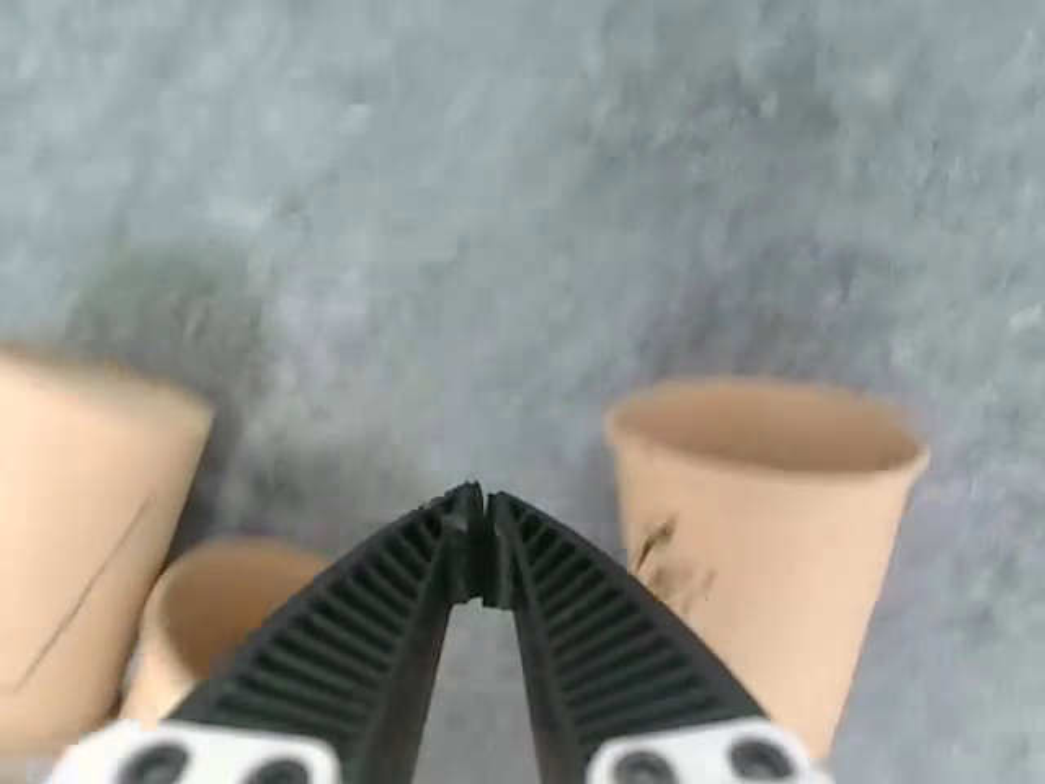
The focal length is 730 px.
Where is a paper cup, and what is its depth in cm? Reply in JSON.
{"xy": [763, 489], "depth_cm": 15.3}
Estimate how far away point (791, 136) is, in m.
0.209
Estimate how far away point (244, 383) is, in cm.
21.2
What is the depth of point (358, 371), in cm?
21.3
